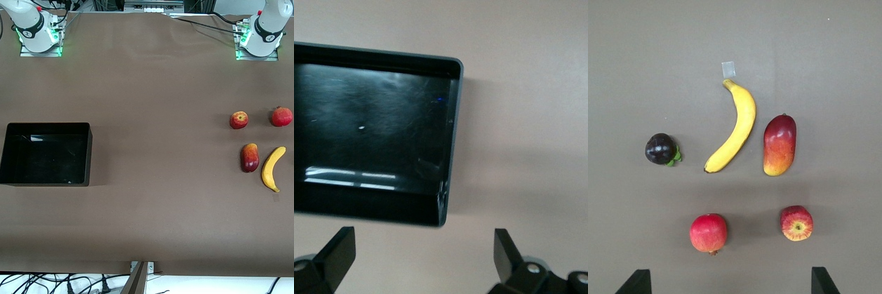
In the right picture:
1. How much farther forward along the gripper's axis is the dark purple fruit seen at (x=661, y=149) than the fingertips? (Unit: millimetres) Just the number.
370
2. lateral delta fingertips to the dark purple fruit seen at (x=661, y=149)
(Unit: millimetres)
left by 163
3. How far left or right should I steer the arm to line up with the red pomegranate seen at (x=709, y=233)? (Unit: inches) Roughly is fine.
left by 3
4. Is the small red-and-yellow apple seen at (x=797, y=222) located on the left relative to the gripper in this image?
No.
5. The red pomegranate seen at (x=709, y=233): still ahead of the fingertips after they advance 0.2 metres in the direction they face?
Yes.
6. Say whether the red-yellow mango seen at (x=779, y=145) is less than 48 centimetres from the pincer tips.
Yes.
